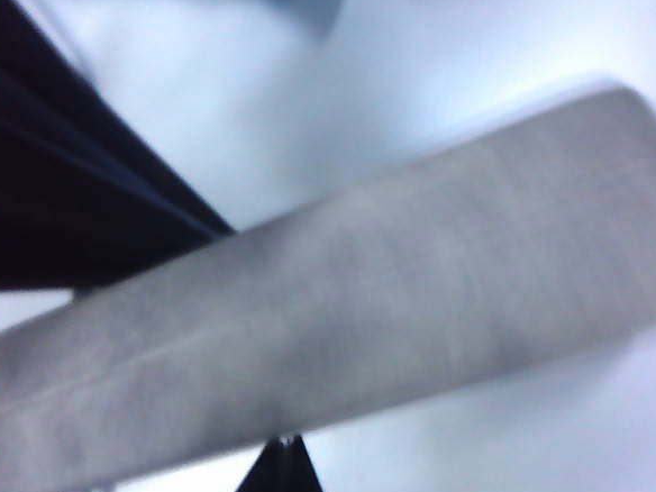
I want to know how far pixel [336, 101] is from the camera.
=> Roughly 5.9 in
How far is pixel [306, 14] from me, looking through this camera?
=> Roughly 6.2 in
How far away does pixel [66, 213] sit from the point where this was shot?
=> Roughly 2.9 in
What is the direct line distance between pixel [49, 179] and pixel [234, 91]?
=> Roughly 4.0 in
